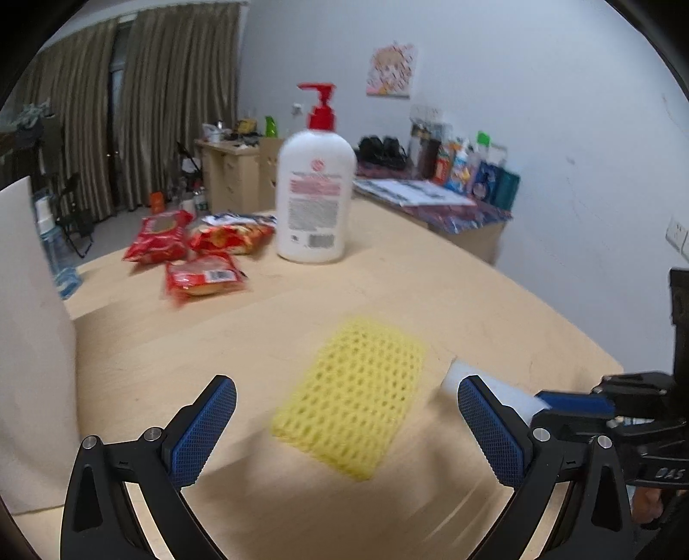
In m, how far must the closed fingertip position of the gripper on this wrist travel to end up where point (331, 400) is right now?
0.04

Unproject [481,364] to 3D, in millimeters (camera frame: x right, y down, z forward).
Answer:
(116, 55, 202)

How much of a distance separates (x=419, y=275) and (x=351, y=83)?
1.43m

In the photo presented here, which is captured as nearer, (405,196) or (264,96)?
(405,196)

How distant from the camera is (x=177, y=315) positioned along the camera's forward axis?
0.20 metres

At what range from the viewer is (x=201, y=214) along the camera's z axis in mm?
2194

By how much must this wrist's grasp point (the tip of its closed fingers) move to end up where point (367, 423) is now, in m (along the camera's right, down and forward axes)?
(0.012, 0.038, 0.014)

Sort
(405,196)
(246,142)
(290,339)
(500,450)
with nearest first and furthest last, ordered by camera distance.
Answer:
(500,450) → (290,339) → (405,196) → (246,142)

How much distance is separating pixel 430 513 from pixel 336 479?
5.7 cm

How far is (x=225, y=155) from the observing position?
1.40 metres

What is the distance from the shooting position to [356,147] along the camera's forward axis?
1.27m

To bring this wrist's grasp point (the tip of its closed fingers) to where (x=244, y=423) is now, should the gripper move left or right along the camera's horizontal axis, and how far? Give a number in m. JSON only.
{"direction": "left", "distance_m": 0.061}

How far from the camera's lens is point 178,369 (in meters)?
0.16

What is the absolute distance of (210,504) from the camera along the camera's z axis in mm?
94

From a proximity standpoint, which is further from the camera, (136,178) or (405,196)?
(136,178)

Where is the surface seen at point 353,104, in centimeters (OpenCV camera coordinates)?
(4.1, -106.6, 116.7)

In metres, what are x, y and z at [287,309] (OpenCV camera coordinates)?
(-0.052, 0.008, 0.228)

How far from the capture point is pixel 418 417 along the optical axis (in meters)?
0.16

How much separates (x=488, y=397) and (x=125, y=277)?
34.8cm

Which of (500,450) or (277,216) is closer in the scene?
(500,450)

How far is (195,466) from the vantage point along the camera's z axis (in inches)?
2.46

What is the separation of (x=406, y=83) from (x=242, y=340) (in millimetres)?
1281

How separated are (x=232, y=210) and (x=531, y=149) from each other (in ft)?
5.43

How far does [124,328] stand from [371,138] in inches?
42.55

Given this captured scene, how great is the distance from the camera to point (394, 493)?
0.379 feet

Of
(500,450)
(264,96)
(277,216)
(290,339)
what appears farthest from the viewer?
(264,96)

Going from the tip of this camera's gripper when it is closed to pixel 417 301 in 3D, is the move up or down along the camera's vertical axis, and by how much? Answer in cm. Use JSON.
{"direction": "up", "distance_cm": 3.3}
